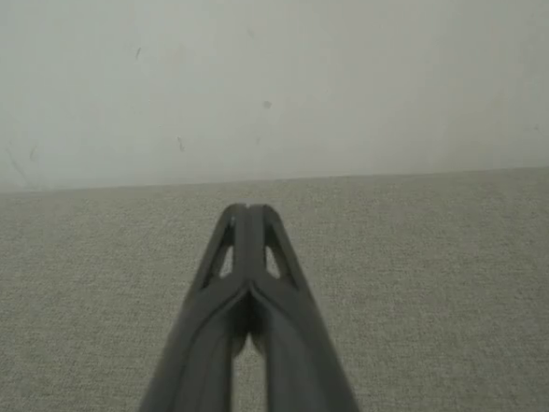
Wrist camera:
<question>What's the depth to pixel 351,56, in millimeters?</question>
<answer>Approx. 518 mm</answer>
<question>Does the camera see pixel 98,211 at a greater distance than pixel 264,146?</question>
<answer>No</answer>
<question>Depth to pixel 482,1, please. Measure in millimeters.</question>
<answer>Approx. 471 mm</answer>
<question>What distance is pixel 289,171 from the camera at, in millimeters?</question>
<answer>Approx. 614 mm</answer>
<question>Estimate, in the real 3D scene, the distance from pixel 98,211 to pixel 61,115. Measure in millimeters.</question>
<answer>Approx. 235 mm</answer>
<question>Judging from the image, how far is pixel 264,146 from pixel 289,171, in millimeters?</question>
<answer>Approx. 49 mm</answer>
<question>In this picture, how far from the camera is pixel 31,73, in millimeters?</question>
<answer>Approx. 576 mm</answer>
